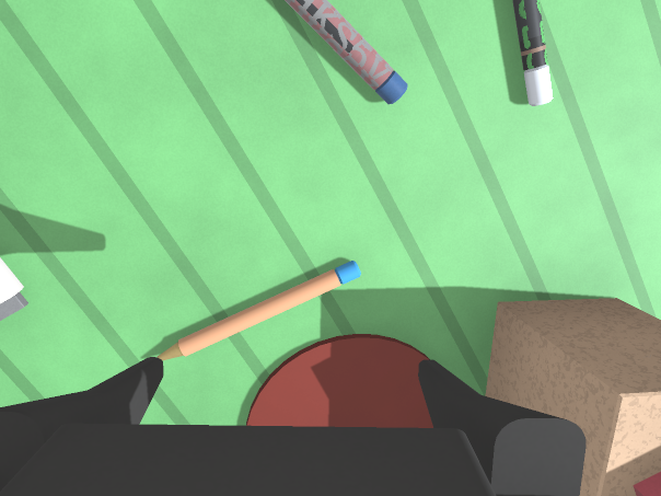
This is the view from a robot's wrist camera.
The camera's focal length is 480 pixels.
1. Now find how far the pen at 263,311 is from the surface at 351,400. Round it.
~6 cm
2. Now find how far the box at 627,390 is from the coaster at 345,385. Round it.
~11 cm
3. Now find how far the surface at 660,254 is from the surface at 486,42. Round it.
~13 cm
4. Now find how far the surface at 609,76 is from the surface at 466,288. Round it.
~11 cm
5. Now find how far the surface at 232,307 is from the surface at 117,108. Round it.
~9 cm
